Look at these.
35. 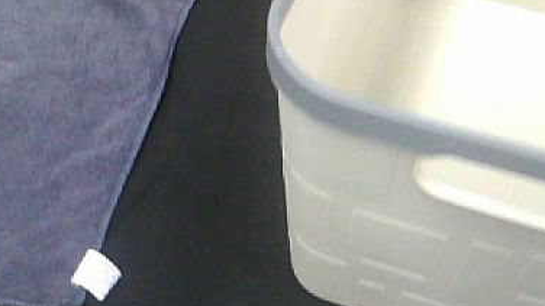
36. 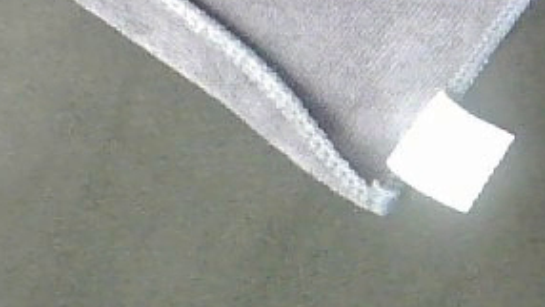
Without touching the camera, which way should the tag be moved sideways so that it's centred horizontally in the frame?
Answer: left
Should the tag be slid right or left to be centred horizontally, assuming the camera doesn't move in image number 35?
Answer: right
